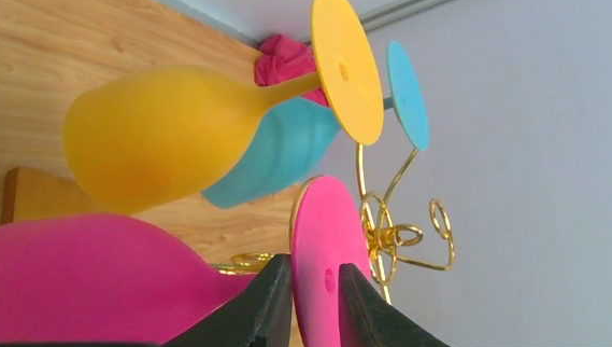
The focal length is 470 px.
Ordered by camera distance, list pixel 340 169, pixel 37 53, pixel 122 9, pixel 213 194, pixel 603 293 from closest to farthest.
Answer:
pixel 213 194 → pixel 37 53 → pixel 122 9 → pixel 603 293 → pixel 340 169

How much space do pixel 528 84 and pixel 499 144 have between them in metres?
0.109

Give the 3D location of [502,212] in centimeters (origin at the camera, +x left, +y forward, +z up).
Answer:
(-34.1, 79.3, -6.8)

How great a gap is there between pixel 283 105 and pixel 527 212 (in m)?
0.600

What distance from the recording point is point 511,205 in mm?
787

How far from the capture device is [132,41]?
23.39 inches

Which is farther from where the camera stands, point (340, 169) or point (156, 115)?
point (340, 169)

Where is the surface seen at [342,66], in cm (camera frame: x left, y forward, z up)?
(-1.7, 21.8, 4.9)

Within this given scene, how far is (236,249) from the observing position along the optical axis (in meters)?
0.677

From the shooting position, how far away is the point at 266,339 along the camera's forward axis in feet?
0.269

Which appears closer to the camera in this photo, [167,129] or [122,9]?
[167,129]

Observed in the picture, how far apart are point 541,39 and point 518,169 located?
0.714 feet

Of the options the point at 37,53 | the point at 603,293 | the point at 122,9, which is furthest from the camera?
the point at 603,293

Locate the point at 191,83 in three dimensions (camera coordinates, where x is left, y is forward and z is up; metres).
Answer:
(0.061, 0.253, 0.047)

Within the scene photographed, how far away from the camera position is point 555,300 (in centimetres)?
74.8

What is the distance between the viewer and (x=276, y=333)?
8.8cm

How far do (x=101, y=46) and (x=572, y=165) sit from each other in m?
0.710

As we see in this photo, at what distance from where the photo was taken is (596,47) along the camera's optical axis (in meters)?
0.739

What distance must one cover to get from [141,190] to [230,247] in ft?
1.329

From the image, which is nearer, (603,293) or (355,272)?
(355,272)

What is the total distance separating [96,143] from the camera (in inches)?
10.40

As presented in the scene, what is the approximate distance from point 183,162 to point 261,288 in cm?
16.2

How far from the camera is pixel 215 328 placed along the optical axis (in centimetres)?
8.6
